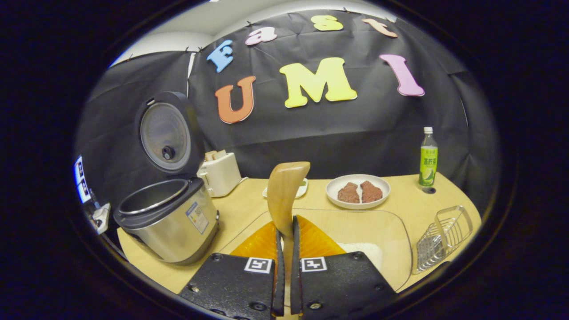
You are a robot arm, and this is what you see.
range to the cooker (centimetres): 15
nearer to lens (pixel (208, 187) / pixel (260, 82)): pixel (208, 187)
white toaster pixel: (221, 173)
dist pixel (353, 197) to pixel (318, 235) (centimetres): 33
